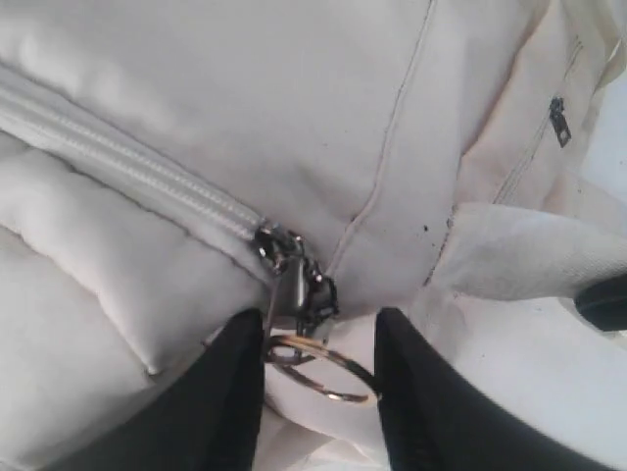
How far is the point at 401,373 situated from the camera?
84 mm

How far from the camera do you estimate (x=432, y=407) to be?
2.77 inches

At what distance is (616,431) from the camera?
29.9cm

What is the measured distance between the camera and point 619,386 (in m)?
0.305
